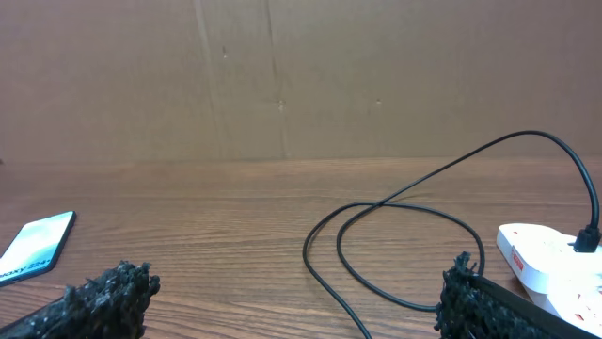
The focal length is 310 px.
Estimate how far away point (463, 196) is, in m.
0.469
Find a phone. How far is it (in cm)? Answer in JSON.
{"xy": [30, 258], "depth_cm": 41.8}
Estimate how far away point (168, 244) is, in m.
0.431
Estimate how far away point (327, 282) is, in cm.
34.0
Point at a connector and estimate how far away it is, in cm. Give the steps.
Position in the image: (588, 238)
Opposite edges: (583, 252), (592, 227)
Apparent size = sqrt((592 - 583)^2 + (252 - 227)^2) = 27 px
Actual size ≈ 2.3 cm
Depth = focal length * actual size / apparent size = 310 * 2.3 / 27 = 26.4 cm
